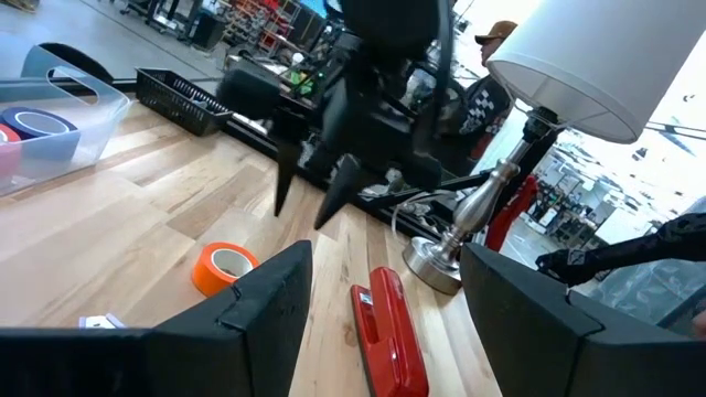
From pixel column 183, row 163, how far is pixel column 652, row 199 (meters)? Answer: Around 5.070 meters.
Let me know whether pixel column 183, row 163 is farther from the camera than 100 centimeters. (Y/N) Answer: N
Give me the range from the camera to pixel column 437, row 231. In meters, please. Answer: Roughly 0.896 meters.
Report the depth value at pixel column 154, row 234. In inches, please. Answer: It's 14.5 inches away.
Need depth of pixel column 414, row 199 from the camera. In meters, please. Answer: I'd estimate 0.773 meters.
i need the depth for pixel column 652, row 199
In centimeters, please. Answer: It's 404.3 centimeters away.
